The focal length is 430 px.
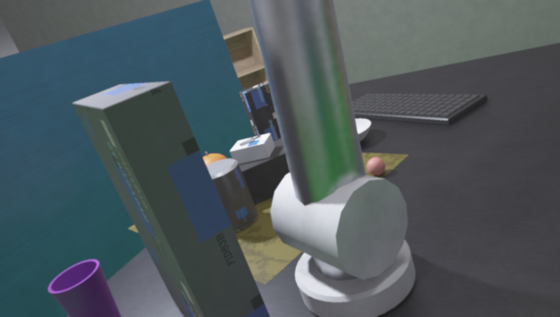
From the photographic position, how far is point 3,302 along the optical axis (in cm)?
90.7

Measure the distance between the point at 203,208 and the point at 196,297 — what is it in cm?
8.6

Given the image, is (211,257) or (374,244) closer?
(211,257)

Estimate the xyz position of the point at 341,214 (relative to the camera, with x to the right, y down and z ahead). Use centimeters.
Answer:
(5.9, 5.3, 40.9)

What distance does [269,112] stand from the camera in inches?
37.52

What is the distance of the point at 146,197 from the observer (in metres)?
0.367

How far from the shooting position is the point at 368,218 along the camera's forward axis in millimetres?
430

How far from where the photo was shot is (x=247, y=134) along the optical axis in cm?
166.1

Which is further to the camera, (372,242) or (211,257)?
(372,242)

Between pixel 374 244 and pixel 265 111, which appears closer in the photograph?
pixel 374 244

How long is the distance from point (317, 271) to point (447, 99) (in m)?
0.604

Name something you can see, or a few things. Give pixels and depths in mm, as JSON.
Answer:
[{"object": "ball", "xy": [376, 166], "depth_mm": 733}, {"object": "can", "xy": [233, 193], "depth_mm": 702}, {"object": "box", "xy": [172, 198], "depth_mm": 379}]

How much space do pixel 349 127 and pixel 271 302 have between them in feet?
0.808

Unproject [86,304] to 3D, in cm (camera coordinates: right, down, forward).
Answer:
(-24.1, 18.2, 53.5)

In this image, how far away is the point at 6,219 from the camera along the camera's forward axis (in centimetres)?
92.6

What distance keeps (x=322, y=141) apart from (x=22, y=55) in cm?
87.7

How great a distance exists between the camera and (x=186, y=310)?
51.8cm

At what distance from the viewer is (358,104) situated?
1.121 metres
